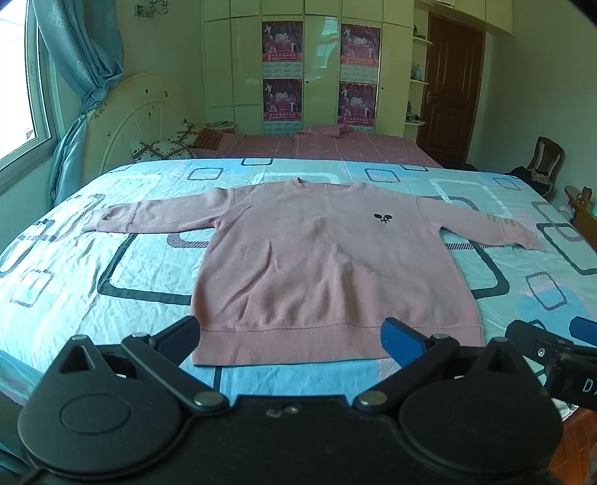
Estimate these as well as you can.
Question: Give a pixel on a pink sweatshirt, and its distance along the optical axis in mm.
Answer: (299, 256), 506 mm

Question: i need the depth for the surface at (285, 249)
[mm]
Answer: 526 mm

Question: Tell me the distance from the viewpoint to the bed at (74, 261). [mm]
Answer: 462 mm

